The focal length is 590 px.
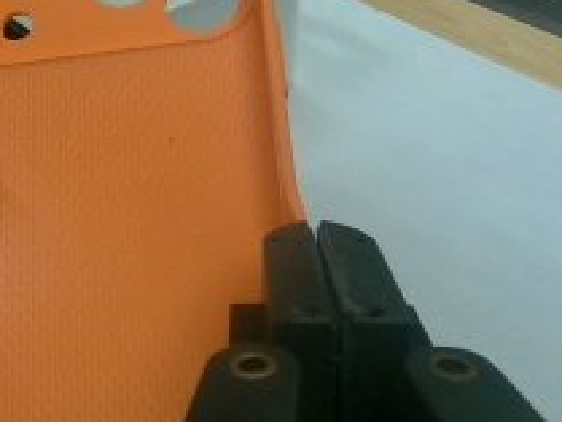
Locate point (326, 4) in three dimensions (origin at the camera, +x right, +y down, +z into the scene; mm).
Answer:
(38, -175, 508)

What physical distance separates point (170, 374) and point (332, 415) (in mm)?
36

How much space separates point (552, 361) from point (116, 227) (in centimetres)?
22.9

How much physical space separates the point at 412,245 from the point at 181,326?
231 millimetres

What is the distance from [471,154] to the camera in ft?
1.209

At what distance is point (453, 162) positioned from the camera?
0.364 m

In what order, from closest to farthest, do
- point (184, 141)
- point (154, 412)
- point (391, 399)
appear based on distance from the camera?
point (391, 399)
point (154, 412)
point (184, 141)

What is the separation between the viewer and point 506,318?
284 mm

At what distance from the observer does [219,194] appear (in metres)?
0.119

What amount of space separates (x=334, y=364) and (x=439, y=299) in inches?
9.12

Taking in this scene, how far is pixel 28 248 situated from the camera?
0.109m

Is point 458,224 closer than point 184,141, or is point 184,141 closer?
point 184,141

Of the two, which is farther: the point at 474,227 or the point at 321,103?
the point at 321,103

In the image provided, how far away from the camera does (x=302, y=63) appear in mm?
444

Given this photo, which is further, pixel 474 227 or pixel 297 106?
pixel 297 106

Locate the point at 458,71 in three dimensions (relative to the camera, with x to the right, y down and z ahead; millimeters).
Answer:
(128, -100, 433)

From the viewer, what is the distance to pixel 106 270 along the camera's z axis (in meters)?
0.108

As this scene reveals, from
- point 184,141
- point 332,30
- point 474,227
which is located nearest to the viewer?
point 184,141

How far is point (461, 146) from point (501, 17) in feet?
0.702

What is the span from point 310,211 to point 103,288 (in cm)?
24.0

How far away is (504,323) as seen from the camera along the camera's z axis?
28.2 cm

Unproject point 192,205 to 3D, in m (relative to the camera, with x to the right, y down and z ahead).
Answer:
(-0.018, -0.001, 0.117)

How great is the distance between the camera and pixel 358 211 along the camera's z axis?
0.338 meters
